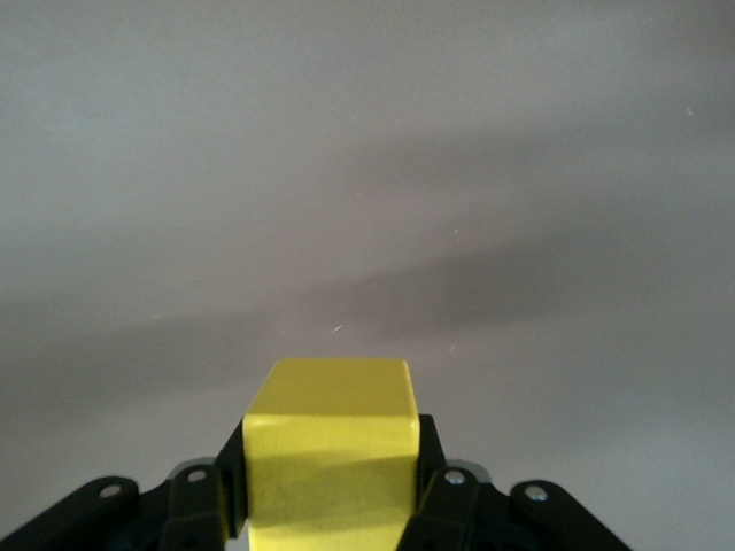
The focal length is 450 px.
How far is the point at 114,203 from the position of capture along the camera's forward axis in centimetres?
29.0

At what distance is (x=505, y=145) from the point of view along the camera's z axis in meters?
0.296

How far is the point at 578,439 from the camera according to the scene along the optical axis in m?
0.385

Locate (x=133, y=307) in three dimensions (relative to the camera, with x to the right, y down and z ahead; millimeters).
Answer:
(-169, 21, 315)

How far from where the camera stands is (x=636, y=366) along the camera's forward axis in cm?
36.4

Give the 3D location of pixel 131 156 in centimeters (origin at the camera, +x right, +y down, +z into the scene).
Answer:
(-15.2, -7.7, 28.1)

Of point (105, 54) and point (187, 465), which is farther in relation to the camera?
point (105, 54)

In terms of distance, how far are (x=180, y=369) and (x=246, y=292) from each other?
8.2 cm

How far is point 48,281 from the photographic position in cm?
30.4

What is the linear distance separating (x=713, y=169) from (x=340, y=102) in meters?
0.267

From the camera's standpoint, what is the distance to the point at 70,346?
322 mm

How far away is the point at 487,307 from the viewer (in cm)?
33.6

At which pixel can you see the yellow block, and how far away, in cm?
(329, 442), 12.6 cm

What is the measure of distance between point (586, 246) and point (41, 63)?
0.373m

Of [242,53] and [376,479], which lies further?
[242,53]

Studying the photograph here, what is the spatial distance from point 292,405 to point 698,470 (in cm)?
45.1

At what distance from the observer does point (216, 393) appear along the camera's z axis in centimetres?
34.4
